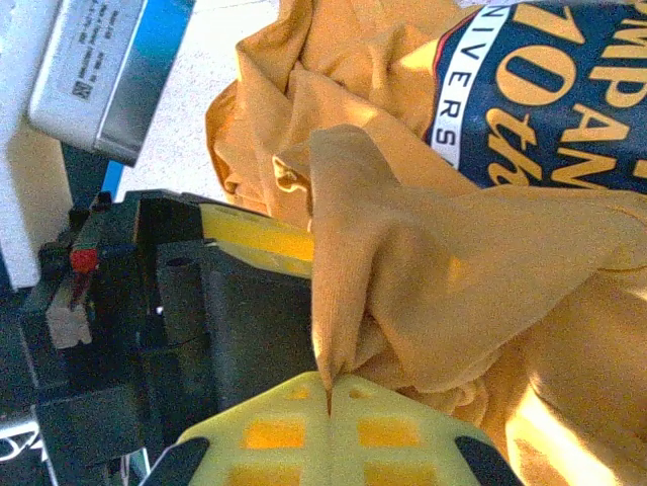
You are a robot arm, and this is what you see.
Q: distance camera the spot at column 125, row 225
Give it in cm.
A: 11.3 centimetres
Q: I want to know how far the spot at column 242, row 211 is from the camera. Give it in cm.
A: 16.9 centimetres
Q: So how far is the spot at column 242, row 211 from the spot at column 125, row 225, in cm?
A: 6.0 centimetres
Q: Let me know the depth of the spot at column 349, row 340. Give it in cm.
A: 10.0 centimetres
